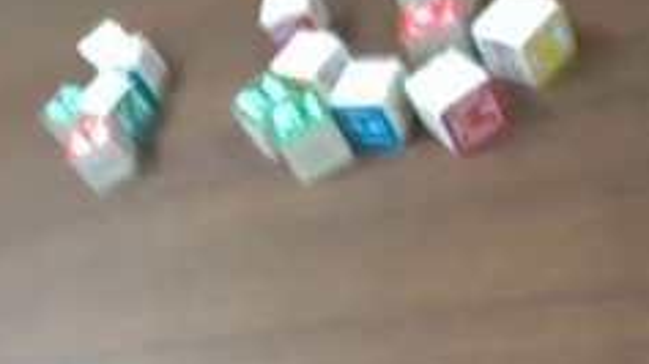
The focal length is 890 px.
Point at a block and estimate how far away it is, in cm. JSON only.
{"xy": [458, 99], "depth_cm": 39.3}
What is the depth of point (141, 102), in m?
0.555
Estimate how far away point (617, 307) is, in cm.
31.9
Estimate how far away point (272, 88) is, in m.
0.467
